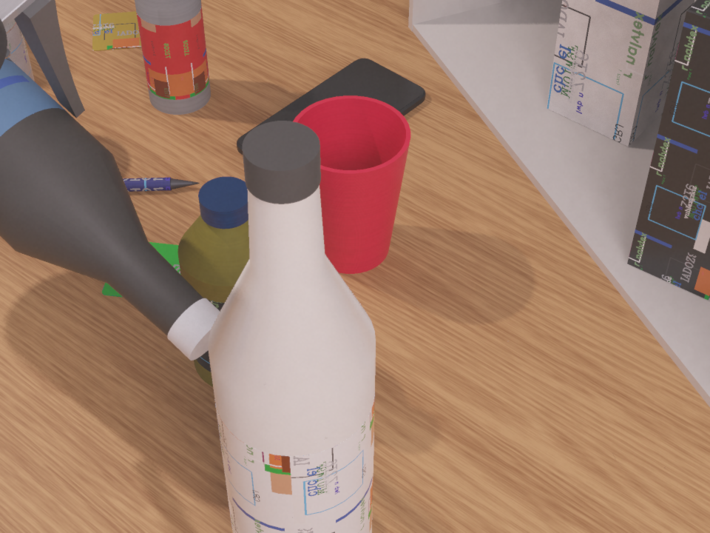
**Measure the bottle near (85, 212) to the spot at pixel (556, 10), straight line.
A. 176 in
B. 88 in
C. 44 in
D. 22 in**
D

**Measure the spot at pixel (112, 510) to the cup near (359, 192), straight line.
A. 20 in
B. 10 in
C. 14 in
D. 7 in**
B

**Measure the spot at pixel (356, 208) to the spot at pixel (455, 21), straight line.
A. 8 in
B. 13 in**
B

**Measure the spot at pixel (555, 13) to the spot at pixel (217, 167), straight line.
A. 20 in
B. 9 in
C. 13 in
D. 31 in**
C

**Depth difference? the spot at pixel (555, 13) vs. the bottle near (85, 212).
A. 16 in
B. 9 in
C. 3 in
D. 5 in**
A

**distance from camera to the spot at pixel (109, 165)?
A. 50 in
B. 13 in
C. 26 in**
C

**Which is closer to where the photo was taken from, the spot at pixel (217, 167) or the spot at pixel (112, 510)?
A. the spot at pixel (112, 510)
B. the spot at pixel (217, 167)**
A

